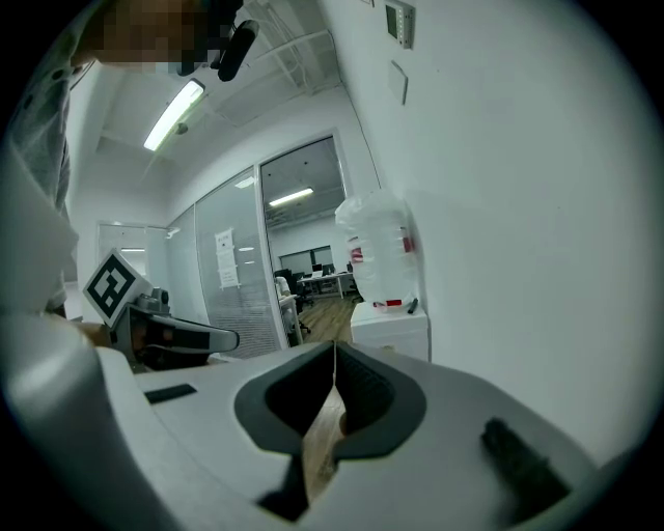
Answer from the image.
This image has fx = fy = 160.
Operator: Which one's further back, the point at <234, 315> or the point at <346, 282>?
Robot: point at <346, 282>
Operator: What's nearer the camera in this picture, the point at <317, 225> or the point at <382, 201>?
Robot: point at <382, 201>
Operator: From the camera, how far is the point at <316, 329> (meters)?
Robot: 2.73
Operator: What's the camera's distance to the point at <391, 251> (meters)?
Robot: 0.54
Operator: What's the distance to the point at <395, 292> from the camera position (meters)?
Robot: 0.55
